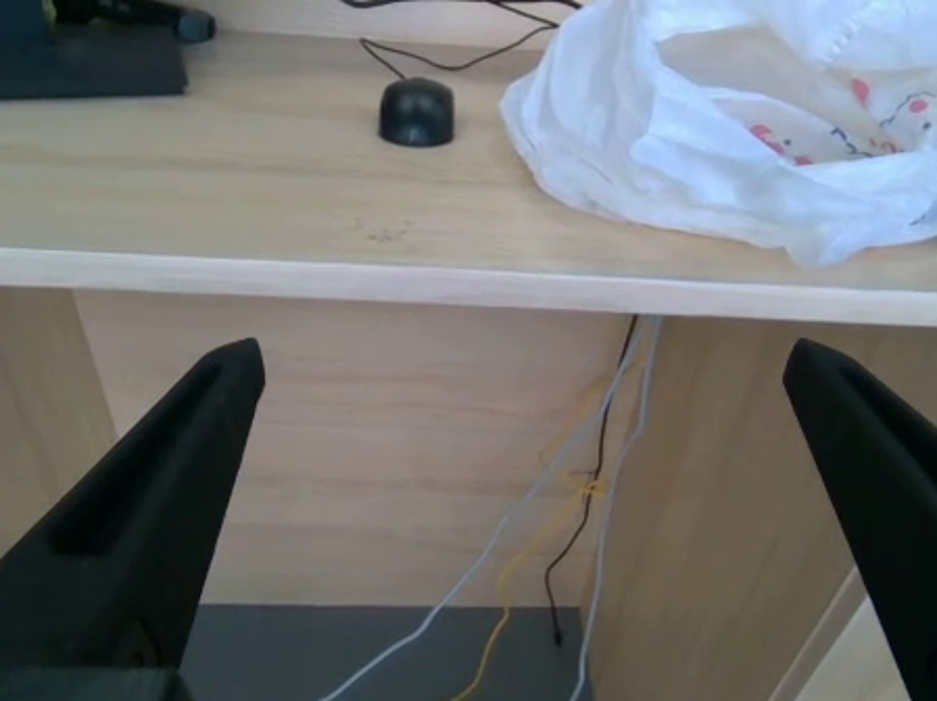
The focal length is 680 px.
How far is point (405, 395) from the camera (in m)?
0.904
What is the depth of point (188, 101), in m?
0.472
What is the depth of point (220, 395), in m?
0.111
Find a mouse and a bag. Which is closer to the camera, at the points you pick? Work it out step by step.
Mouse: pixel (418, 113), depth ≈ 42.9 cm
Bag: pixel (741, 132), depth ≈ 28.4 cm
Comparison: 28.4 < 42.9
Closer to the camera: bag
